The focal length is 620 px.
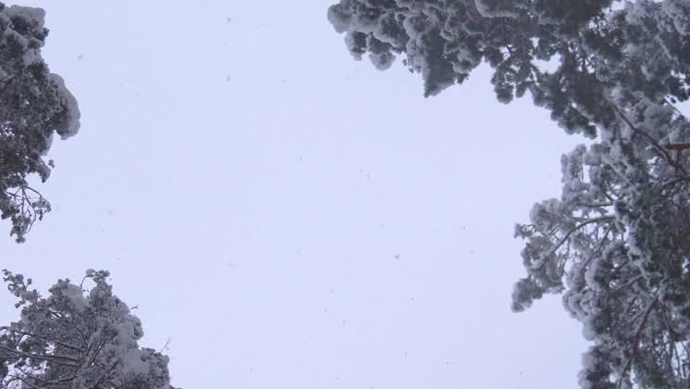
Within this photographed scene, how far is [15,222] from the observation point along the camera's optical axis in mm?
10552

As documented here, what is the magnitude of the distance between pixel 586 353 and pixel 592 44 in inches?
199

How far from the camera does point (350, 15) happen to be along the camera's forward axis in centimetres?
1271

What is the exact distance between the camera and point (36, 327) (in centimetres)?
1260

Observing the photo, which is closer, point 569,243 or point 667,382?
point 667,382

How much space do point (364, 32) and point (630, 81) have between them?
4.90 meters

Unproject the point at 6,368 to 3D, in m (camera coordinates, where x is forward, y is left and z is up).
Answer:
(11.81, 7.07, -3.62)

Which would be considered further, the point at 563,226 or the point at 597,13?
the point at 563,226

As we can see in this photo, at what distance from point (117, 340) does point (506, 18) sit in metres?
9.45

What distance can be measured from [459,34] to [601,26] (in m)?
2.31

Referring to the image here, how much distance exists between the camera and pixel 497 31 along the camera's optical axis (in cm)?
1212

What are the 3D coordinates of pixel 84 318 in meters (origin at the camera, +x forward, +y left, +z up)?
(12.97, 5.83, -2.76)

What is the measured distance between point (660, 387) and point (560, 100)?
4742mm

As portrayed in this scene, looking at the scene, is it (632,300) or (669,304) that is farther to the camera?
(632,300)

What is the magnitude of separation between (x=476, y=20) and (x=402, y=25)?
138cm

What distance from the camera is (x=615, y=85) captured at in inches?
470

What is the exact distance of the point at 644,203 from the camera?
9002mm

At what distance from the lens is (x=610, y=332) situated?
1086 centimetres

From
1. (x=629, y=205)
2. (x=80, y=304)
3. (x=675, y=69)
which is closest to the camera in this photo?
(x=629, y=205)

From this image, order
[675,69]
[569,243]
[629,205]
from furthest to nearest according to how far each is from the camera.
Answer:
[569,243]
[675,69]
[629,205]

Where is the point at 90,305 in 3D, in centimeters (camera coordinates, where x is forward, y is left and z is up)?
(1313, 576, -249)

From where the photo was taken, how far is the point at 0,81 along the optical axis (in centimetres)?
859

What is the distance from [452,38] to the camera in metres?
12.1
